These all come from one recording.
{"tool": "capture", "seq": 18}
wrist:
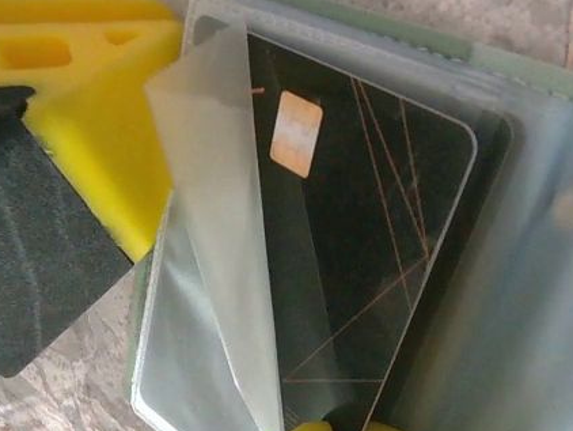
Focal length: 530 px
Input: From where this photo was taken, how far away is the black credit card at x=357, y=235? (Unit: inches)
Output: approximately 3.0 inches
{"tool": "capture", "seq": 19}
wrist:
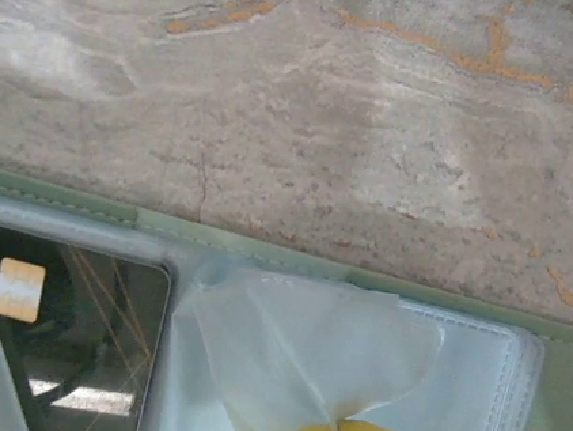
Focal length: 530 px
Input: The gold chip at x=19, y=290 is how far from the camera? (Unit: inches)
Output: approximately 4.1 inches
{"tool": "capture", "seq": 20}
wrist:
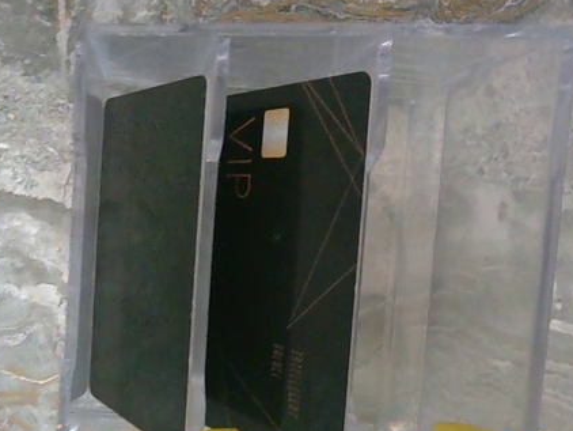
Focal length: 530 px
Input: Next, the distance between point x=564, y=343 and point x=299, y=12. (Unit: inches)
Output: approximately 5.0 inches
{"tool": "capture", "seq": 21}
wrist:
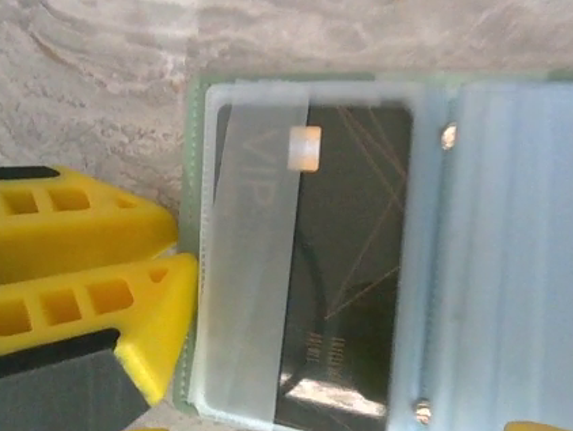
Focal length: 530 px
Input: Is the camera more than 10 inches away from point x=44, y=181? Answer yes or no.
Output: no
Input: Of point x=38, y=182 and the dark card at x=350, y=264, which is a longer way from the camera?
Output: point x=38, y=182
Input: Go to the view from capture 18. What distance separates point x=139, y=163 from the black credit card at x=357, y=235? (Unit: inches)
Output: approximately 1.6 inches
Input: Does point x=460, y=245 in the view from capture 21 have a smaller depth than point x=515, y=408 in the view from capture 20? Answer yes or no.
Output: yes
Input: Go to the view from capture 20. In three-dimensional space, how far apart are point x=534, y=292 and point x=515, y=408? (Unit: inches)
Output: approximately 1.4 inches
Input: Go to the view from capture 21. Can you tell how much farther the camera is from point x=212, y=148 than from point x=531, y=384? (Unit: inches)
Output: approximately 1.2 inches
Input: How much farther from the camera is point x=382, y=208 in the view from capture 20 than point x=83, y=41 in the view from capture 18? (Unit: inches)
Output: 2.7 inches
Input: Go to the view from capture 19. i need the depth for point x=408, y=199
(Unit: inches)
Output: approximately 4.1 inches
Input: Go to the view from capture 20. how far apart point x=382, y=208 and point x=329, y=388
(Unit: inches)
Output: approximately 2.7 inches
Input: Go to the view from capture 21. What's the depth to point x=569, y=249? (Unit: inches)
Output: approximately 4.7 inches
